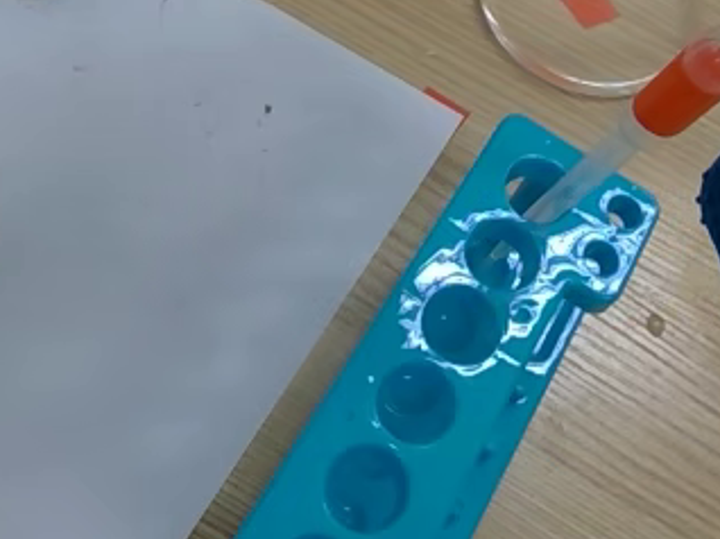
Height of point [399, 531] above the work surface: 0.073 m.
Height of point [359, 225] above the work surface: 0.000 m.
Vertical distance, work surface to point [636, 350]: 0.000 m.
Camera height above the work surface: 0.283 m.
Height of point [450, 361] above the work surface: 0.073 m.
